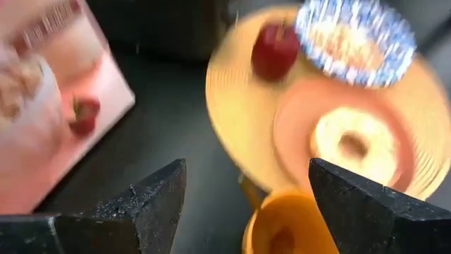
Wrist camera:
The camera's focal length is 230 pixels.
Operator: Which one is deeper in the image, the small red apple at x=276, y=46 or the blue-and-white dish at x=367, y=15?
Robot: Comparing the blue-and-white dish at x=367, y=15 with the small red apple at x=276, y=46, the object at greater depth is the blue-and-white dish.
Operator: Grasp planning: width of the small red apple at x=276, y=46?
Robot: To grasp the small red apple at x=276, y=46, the gripper must open about 5.6 centimetres.
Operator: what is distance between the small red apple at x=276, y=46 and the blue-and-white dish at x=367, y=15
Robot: Straight-line distance, the small red apple at x=276, y=46 to the blue-and-white dish at x=367, y=15: 23.0 centimetres.
